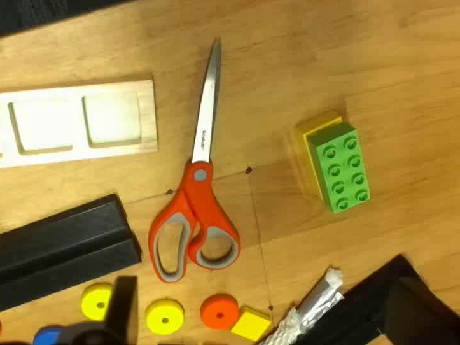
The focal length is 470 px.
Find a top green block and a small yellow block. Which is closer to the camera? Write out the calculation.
Top green block: at (334, 145), depth ≈ 34.3 cm
Small yellow block: at (252, 323), depth ≈ 46.0 cm
Comparison: 34.3 < 46.0
Closer: top green block
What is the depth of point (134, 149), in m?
0.355
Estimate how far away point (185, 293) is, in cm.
44.3
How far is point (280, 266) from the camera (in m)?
0.444
